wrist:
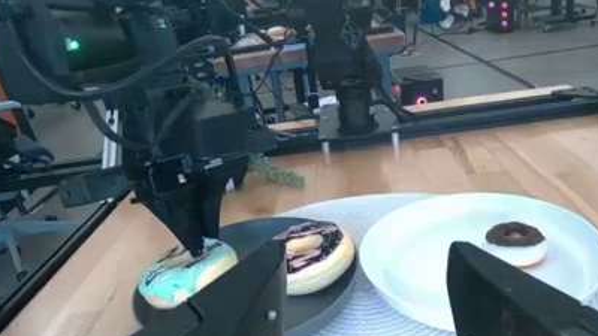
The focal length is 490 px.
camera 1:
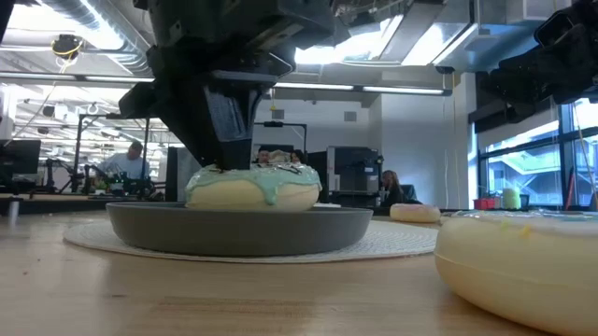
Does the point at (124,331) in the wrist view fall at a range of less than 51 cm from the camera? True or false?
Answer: true
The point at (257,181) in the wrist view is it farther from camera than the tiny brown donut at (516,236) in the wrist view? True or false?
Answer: true
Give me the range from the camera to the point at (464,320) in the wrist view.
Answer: 9.4 cm
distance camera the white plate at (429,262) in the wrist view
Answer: 41.8 cm
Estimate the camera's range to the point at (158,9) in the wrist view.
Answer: 36.8 cm
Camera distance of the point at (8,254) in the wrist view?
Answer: 260.5 cm
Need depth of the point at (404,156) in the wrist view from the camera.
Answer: 68.1 cm
